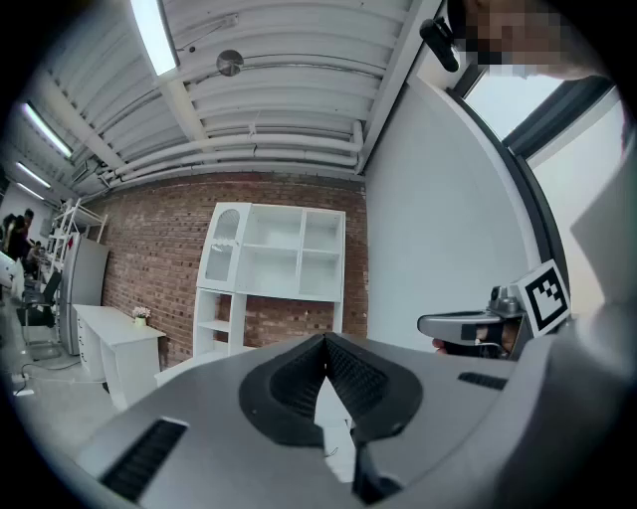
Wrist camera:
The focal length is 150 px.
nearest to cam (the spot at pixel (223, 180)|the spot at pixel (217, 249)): the spot at pixel (217, 249)
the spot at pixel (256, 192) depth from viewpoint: 5 feet
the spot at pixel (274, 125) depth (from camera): 4 feet
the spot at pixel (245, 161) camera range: 4 feet
